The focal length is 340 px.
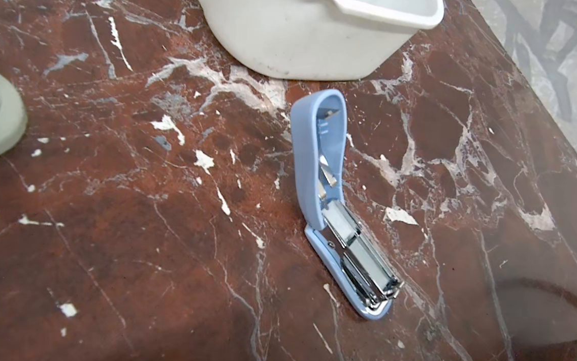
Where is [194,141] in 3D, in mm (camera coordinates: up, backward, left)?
(18, -172, 47)

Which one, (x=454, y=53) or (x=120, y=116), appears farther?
(x=454, y=53)

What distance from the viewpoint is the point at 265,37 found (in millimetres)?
189

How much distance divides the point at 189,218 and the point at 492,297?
21.4cm

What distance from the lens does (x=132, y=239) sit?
0.14 metres

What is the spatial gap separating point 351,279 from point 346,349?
3.1cm

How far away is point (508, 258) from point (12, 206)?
31.5 cm

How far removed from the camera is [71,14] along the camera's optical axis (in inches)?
6.68

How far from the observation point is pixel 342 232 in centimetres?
17.3

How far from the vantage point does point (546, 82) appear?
0.55 meters

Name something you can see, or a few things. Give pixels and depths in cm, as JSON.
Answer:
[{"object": "small light-blue plastic stapler", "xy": [335, 216], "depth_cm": 17.4}]

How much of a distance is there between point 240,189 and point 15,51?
0.11m

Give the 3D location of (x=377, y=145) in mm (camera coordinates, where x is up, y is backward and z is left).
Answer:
(22, -250, -63)

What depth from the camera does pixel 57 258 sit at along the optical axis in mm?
118

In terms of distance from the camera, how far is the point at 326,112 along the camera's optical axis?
15.3 centimetres

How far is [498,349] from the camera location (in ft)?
0.71

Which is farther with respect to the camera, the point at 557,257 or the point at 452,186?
the point at 557,257

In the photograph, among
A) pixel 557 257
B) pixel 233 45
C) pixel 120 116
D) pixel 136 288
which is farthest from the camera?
pixel 557 257
